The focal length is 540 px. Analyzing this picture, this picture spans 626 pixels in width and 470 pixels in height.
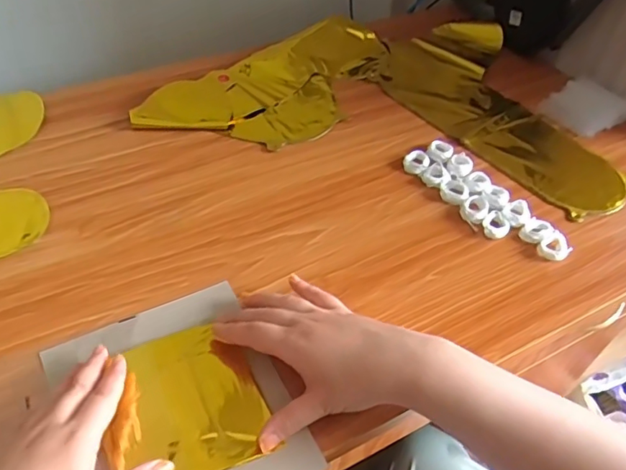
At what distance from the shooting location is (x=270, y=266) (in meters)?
0.510

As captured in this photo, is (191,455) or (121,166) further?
(121,166)

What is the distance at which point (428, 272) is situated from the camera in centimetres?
50.9

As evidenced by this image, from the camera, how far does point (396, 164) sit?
2.018 feet

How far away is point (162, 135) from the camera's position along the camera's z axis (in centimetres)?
62.5

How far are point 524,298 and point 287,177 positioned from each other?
27.2cm

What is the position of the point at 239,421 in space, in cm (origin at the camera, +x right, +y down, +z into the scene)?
(-5.6, 14.1, 40.6)

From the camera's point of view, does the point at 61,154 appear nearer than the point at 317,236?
No

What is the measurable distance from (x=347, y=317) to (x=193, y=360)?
13.0cm

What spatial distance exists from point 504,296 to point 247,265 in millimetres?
245

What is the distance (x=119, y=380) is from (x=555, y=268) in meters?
0.406

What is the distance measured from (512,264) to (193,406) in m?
0.323

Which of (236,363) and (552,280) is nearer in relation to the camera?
(236,363)

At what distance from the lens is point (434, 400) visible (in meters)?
0.368

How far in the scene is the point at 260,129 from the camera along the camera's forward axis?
0.647m

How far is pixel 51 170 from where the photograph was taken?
58.6 centimetres

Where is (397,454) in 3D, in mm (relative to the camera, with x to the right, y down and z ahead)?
(95, 245, 595)

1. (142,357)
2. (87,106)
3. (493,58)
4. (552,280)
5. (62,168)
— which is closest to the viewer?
(142,357)

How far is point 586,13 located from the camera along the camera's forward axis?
68.8 cm

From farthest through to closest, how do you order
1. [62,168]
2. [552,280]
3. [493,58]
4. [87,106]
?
1. [493,58]
2. [87,106]
3. [62,168]
4. [552,280]

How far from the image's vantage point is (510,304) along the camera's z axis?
49.9 cm

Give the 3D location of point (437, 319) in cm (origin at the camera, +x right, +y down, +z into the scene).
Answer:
(11.3, 7.8, 48.7)

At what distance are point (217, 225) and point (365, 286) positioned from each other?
161mm
